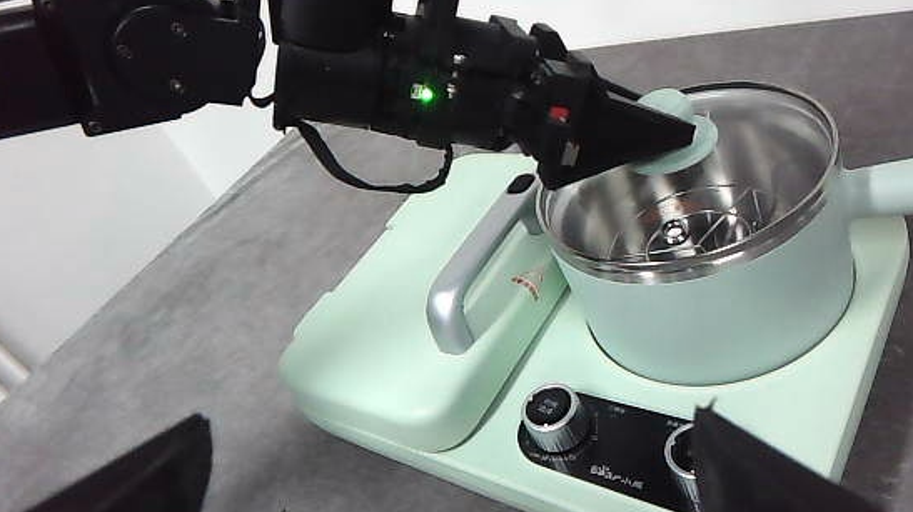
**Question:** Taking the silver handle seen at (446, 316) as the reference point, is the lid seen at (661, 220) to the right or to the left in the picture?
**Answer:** right

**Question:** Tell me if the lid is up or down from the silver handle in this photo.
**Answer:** up

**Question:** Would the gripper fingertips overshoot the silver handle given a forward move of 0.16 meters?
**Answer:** No.

